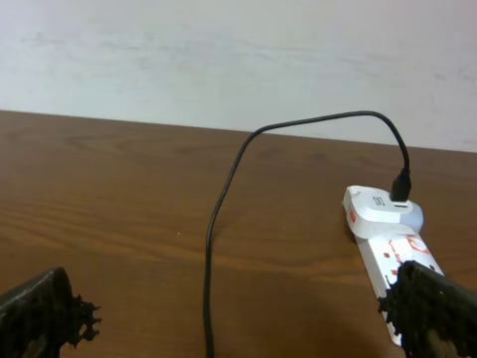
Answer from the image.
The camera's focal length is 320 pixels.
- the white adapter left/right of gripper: right
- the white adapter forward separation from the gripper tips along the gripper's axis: 202 mm
